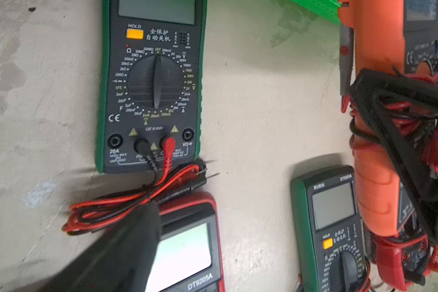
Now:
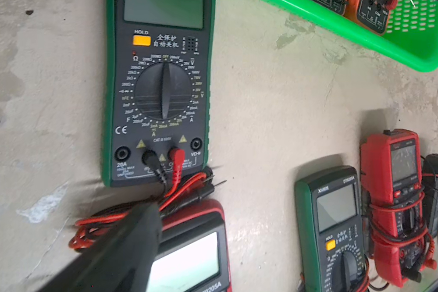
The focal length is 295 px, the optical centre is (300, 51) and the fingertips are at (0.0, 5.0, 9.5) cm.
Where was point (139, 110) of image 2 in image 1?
[132, 100]
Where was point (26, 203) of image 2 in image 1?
[24, 187]
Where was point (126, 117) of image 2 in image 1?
[118, 105]
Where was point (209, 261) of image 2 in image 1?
[201, 253]
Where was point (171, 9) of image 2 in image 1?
[164, 5]
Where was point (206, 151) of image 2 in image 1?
[198, 142]
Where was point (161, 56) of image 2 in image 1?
[153, 49]
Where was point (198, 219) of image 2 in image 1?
[189, 208]
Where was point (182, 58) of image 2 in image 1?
[174, 52]
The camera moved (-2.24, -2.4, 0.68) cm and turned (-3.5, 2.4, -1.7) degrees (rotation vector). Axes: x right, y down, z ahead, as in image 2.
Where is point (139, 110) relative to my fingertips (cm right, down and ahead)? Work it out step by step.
Same point in image 1: (132, 100)
Lens distortion: small
Corrected for the turn = (132, 100) rotated by (3.5, -2.4, 1.7) degrees = (115, 77)
Disparity in y = 77 - 110 = -33 px
Pixels from centre = 77 - 51 = 26 px
Depth = (focal length * move down - pixels from centre * move ahead) / disparity = (295 * (-2.4) - 26 * 0.68) / (-33) = (-708 - 17.68) / (-33) = -725.68 / (-33) = 22.0 cm
Right of the camera ≈ -12.0 cm
Down from the camera ≈ 4.2 cm
Offset = (right, down, depth) - fingertips = (-12.0, 4.2, 22.0) - (0.0, 5.0, 9.5) = (-12.0, -0.8, 12.5) cm
Between the fingers? no
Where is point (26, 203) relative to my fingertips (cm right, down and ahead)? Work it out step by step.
Same point in image 1: (24, 187)
Lens distortion: small
Corrected for the turn = (24, 187) rotated by (3.5, -2.4, 1.7) degrees = (4, 162)
Disparity in y = 162 - 203 = -41 px
Pixels from centre = 162 - 51 = 111 px
Depth = (focal length * move down - pixels from centre * move ahead) / disparity = (295 * (-2.4) - 111 * 0.68) / (-41) = (-708 - 75.48) / (-41) = -783.48 / (-41) = 19.1 cm
Right of the camera ≈ -17.8 cm
Down from the camera ≈ 9.3 cm
Offset = (right, down, depth) - fingertips = (-17.8, 9.3, 19.1) - (0.0, 5.0, 9.5) = (-17.8, 4.3, 9.6) cm
Between the fingers? no
